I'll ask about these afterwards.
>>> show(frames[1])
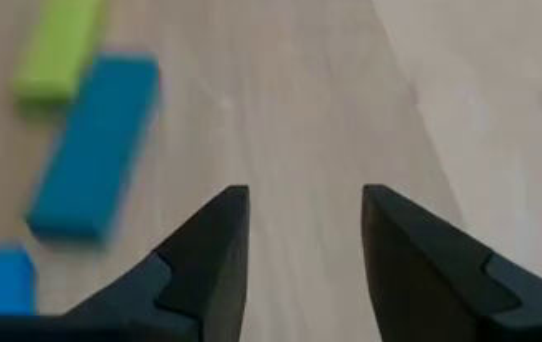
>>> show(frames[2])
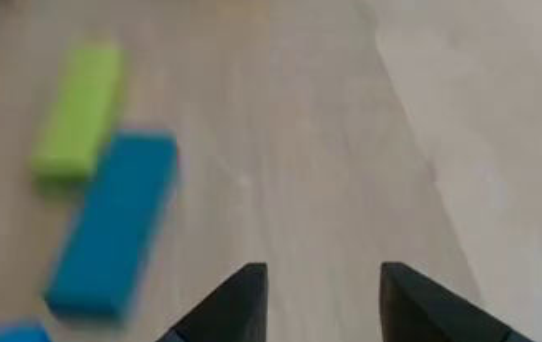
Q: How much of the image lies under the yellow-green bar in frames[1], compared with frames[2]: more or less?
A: more
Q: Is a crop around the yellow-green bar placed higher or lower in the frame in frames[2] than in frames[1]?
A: lower
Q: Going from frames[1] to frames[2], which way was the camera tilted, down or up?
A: up
